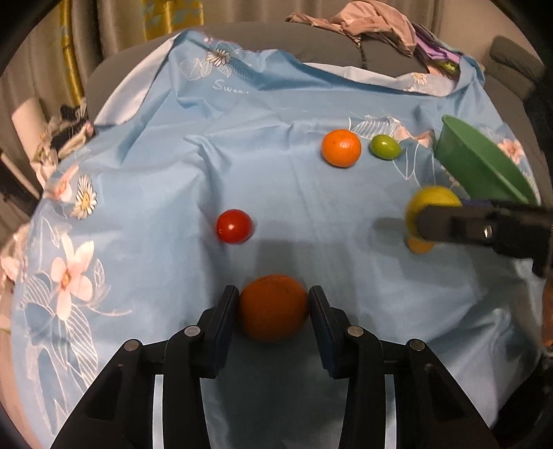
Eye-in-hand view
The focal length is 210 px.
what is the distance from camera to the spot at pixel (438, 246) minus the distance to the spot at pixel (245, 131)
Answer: -2.3 inches.
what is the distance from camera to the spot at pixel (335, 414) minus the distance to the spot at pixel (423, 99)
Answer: -12.2 inches.
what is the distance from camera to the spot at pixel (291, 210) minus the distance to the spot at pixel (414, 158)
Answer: -1.3 inches.
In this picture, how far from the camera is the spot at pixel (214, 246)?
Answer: 5.7 inches.
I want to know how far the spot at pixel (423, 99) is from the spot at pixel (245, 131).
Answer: 22.0 inches.
